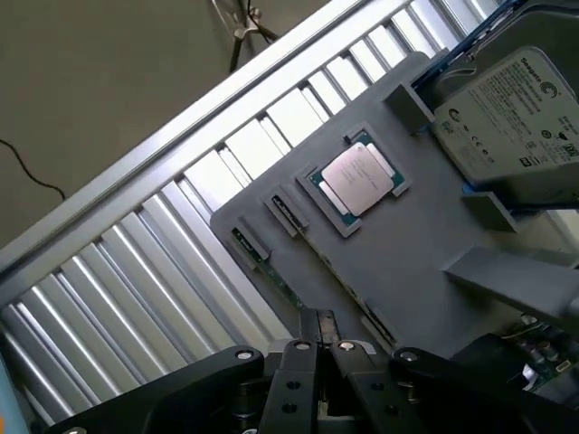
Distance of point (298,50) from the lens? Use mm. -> 273mm.
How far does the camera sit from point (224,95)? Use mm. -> 271mm.
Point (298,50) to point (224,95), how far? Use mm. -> 67mm.
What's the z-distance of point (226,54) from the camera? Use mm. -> 1115mm.
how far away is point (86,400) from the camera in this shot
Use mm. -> 280mm.
